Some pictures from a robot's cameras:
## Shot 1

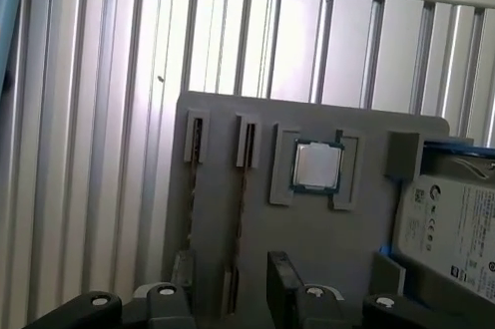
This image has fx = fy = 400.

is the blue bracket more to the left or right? Right
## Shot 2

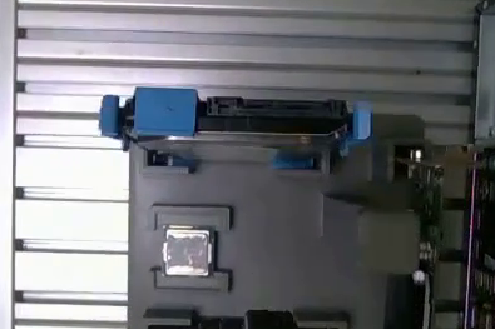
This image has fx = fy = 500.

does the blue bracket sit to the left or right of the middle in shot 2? Left
